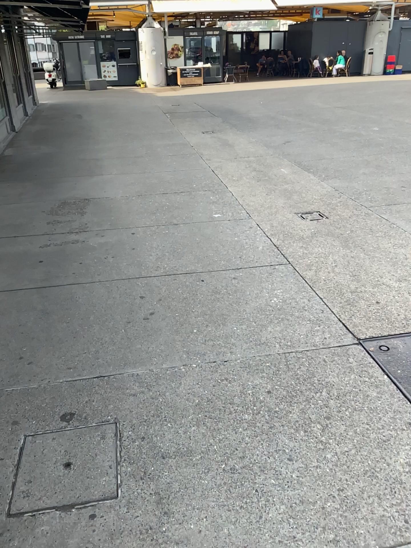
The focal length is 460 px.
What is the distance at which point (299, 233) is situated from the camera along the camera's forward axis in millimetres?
4258

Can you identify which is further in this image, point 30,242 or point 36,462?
point 30,242

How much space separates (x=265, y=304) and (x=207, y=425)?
46.5 inches

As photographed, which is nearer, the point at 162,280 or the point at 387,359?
the point at 387,359

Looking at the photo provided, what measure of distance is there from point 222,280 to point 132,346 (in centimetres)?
101

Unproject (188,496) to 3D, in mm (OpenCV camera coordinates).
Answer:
(-61, 864, 1725)

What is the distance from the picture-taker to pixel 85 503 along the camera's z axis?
172cm

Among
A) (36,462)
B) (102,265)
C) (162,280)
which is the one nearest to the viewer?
(36,462)

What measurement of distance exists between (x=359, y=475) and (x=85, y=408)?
4.08 feet

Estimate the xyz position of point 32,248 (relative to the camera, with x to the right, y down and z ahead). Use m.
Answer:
(-1.53, -0.17, 4.05)

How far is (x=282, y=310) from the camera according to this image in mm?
2986

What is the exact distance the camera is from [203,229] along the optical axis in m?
4.39

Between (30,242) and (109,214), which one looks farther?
(109,214)

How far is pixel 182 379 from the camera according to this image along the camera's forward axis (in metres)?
2.37

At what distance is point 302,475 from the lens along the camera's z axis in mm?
1808

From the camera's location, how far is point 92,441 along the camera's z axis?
1.99 meters

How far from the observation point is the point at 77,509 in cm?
169

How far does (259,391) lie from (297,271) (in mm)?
1449

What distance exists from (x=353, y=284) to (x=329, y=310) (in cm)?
45

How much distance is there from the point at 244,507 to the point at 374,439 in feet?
2.20

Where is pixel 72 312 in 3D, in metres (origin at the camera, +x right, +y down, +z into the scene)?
(-0.87, 0.29, 3.00)

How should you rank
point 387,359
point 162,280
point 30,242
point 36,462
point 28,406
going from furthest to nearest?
point 30,242 → point 162,280 → point 387,359 → point 28,406 → point 36,462

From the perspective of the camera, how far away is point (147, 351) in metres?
2.60
